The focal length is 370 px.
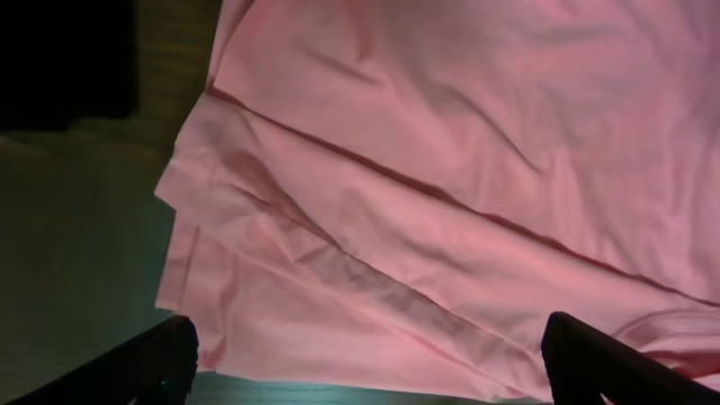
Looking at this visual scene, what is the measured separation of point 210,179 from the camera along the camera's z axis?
0.652 ft

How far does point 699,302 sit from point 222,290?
40.0 cm

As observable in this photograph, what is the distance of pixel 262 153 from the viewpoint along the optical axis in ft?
0.731

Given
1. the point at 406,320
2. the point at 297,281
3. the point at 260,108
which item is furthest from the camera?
the point at 406,320

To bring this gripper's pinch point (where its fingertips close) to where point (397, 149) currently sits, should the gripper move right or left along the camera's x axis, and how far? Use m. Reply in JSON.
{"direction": "right", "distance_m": 0.023}

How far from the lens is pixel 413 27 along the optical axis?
22.5 centimetres

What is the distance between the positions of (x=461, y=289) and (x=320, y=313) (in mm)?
104

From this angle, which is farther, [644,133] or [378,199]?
[644,133]

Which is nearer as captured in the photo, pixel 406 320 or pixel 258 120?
pixel 258 120

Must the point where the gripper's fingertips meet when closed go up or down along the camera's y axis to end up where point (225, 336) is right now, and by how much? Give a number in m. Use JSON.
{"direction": "down", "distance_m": 0.054}

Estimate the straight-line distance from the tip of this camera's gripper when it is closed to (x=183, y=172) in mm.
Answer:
147

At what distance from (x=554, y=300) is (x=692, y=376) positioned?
0.161 meters

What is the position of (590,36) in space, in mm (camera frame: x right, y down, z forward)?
(155, -113, 247)

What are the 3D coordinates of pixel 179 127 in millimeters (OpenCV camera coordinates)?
(-108, -44, 213)

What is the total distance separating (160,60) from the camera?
20.4cm

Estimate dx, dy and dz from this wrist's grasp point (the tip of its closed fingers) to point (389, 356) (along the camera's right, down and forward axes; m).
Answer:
(0.021, 0.080, 0.175)

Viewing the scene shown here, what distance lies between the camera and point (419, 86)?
233 mm

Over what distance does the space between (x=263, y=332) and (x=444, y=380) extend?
0.481ft

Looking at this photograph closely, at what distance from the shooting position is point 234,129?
0.214 m

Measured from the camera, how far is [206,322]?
231 millimetres

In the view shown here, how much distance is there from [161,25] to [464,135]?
19.3 cm

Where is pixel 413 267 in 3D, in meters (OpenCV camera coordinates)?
(0.035, 0.045, 0.256)

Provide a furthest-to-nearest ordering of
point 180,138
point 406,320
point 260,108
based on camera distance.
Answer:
point 406,320
point 260,108
point 180,138

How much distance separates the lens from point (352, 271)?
0.245m

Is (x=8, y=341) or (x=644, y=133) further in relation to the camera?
(x=644, y=133)

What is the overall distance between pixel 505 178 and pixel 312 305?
0.529 feet

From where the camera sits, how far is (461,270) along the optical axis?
265mm
